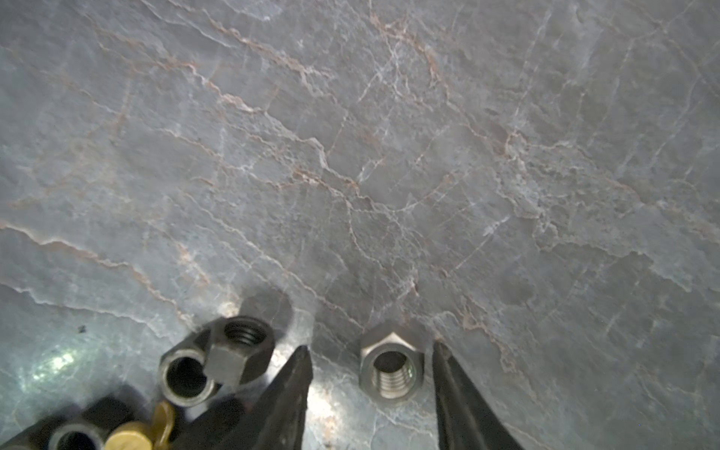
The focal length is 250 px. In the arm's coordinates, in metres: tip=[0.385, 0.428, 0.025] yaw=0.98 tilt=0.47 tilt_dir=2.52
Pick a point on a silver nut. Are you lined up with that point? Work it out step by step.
Silver nut: pixel (391, 349)
Where the gripper would land: (377, 364)
Error right in the picture ~ 0.004 m
Error up in the picture ~ 0.006 m
Picture right, in the arm's axes = (cos(yaw), sin(yaw)) = (cos(0.98), sin(0.98)) = (0.557, 0.830)
Picture up, in the arm's axes = (-sin(yaw), cos(yaw)) = (-0.830, 0.557)
Move = error right * picture right + error up * picture up = 0.004 * (0.557, 0.830) + 0.006 * (-0.830, 0.557) = (-0.003, 0.007) m
New position = tip + move = (0.385, 0.428) + (-0.003, 0.007) = (0.382, 0.435) m
Length of the move = sqrt((-0.003)**2 + 0.007**2) = 0.008 m
Lined up (within 0.02 m)? 0.008 < 0.02, so yes
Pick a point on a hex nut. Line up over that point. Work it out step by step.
Hex nut: pixel (188, 388)
Where the gripper would land: (377, 364)
Error right in the picture ~ -0.071 m
Error up in the picture ~ -0.009 m
Picture right, in the arm's axes = (cos(yaw), sin(yaw)) = (cos(0.98), sin(0.98)) = (0.557, 0.830)
Picture up, in the arm's axes = (-sin(yaw), cos(yaw)) = (-0.830, 0.557)
Move = error right * picture right + error up * picture up = -0.071 * (0.557, 0.830) + (-0.009) * (-0.830, 0.557) = (-0.032, -0.064) m
New position = tip + move = (0.385, 0.428) + (-0.032, -0.064) = (0.353, 0.364) m
Length of the move = sqrt((-0.032)**2 + (-0.064)**2) = 0.072 m
Lined up before the move (within 0.02 m)? 0.072 >= 0.02, so no
